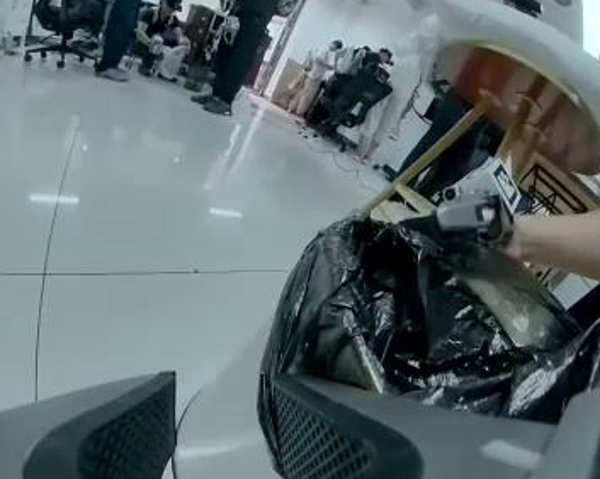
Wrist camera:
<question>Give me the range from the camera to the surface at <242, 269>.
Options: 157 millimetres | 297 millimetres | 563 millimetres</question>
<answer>563 millimetres</answer>
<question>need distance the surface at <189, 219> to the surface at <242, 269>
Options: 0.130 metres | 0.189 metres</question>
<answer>0.189 metres</answer>
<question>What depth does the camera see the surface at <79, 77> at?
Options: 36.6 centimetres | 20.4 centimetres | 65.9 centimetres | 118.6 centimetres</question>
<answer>118.6 centimetres</answer>
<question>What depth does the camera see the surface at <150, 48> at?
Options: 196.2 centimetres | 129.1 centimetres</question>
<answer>196.2 centimetres</answer>
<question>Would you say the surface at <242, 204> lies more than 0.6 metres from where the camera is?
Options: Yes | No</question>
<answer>Yes</answer>
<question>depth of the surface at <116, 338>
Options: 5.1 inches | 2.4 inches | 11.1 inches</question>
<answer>11.1 inches</answer>
